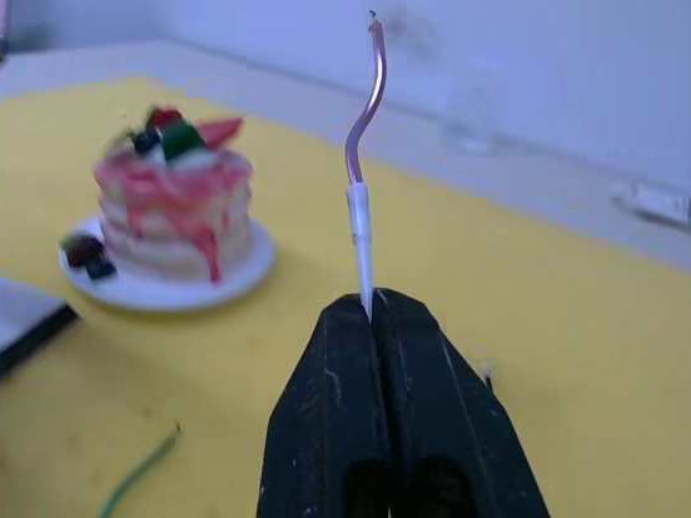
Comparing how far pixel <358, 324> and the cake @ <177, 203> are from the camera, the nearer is pixel <358, 324>.
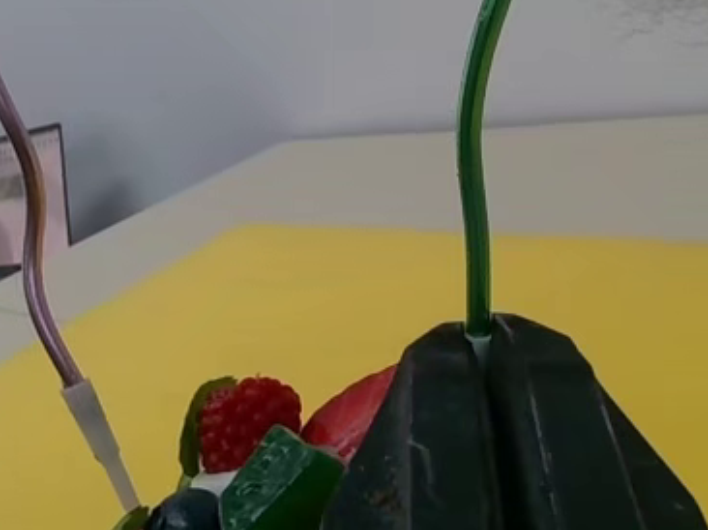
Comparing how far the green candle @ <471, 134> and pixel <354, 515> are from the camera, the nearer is pixel <354, 515>.
